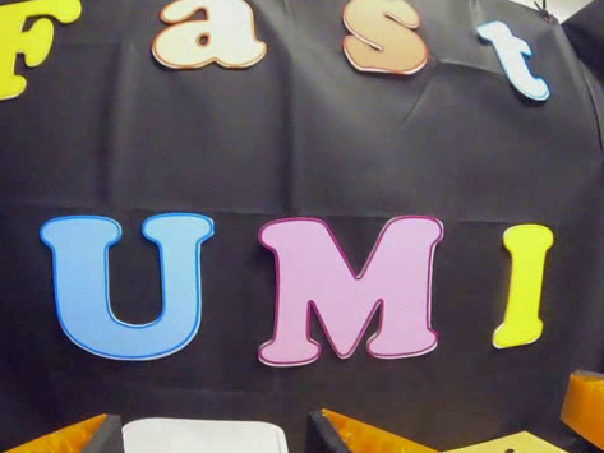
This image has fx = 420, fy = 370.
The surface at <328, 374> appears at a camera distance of 30 inches.
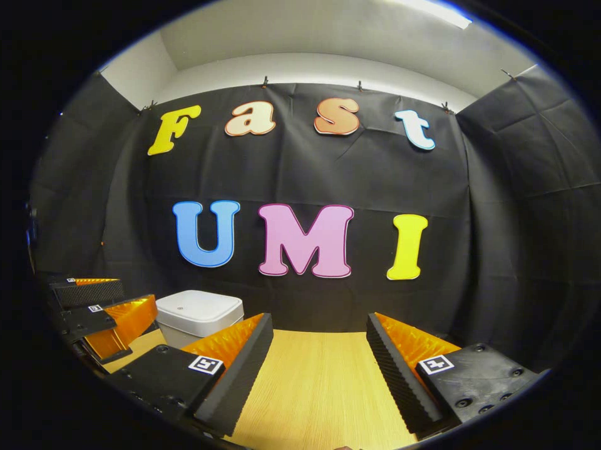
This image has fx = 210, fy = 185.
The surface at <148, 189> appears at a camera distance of 30 inches.
